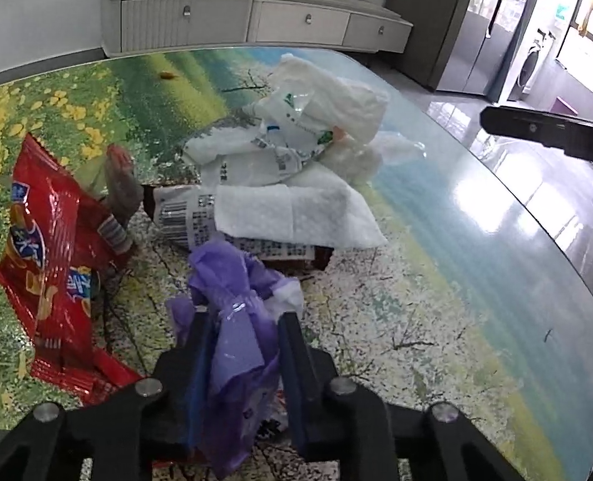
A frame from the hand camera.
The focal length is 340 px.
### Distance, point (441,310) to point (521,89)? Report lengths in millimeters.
Roughly 3882 millimeters in a straight line.

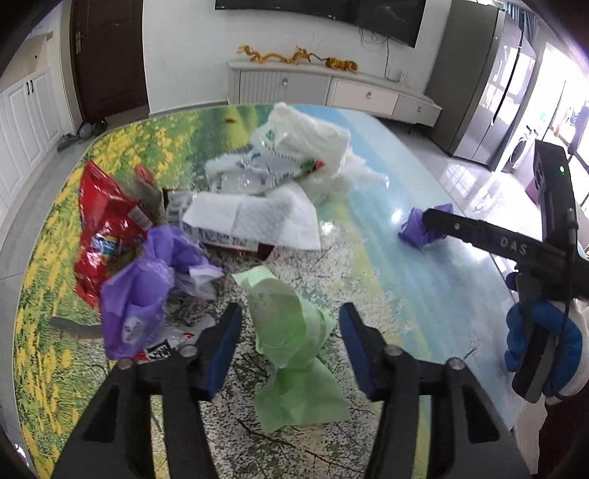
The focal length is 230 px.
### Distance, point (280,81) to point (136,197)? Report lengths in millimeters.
Roughly 1341 millimeters in a straight line.

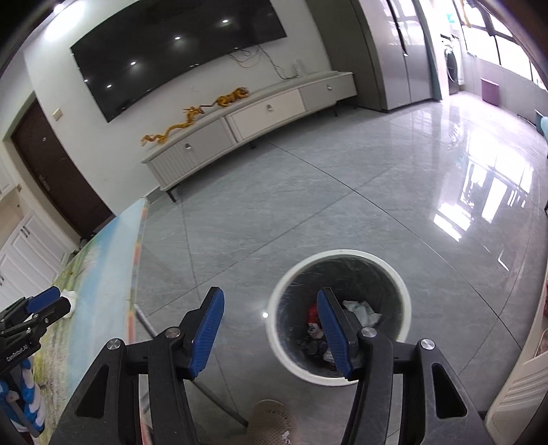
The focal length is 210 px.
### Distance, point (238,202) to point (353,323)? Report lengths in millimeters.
Roughly 1080 millimeters in a straight line.

